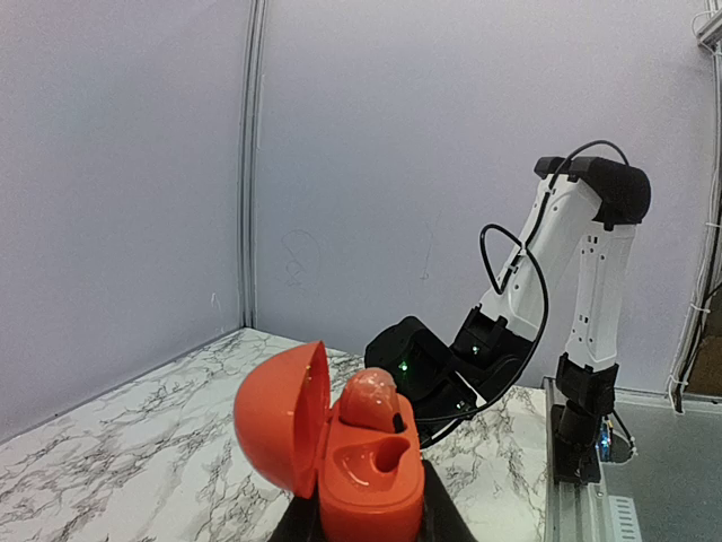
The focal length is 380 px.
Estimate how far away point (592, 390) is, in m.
0.433
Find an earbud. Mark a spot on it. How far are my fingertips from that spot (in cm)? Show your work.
Where the fingertips would meet: at (371, 476), depth ≈ 9.3 cm
Earbud: at (369, 405), depth ≈ 8.2 cm
Ahead = object depth − fingertip depth = 8.2 − 9.3 = -1.1 cm
Right of the fingertips ≈ -0.1 cm
Down from the fingertips ≈ -2.5 cm
Straight-line distance = √(ahead² + right² + down²) = √((-1.1)² + (-0.1)² + (-2.5)²) = 2.7 cm
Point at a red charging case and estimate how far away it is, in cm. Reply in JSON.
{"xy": [295, 439], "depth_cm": 6.4}
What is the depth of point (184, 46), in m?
0.628
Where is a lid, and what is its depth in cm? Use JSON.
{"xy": [282, 400], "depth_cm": 6.9}
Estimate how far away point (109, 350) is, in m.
0.591
